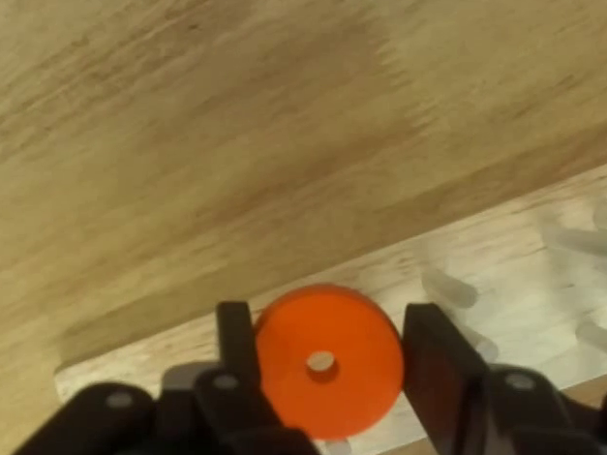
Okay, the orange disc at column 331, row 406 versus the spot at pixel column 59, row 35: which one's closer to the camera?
The orange disc at column 331, row 406.
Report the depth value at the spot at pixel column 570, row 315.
Approx. 21.4 cm.
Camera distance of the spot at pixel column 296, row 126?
Approx. 20.4 cm.
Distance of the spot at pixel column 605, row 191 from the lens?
Approx. 21.3 cm.
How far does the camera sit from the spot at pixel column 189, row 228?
Approx. 20.3 cm.
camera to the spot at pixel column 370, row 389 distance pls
Approx. 16.8 cm.
